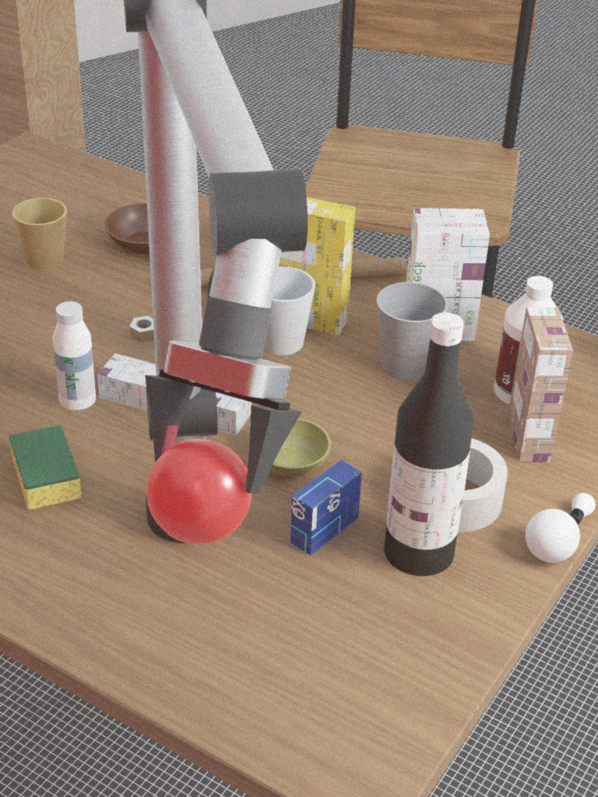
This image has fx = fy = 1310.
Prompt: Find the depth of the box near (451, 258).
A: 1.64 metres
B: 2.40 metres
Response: A

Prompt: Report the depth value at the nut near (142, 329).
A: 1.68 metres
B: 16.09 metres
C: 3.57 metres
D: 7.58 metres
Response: A

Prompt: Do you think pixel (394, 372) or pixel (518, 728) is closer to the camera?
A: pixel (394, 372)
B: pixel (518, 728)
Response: A

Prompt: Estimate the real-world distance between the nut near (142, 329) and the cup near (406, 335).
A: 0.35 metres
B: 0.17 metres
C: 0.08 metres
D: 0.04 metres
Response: A

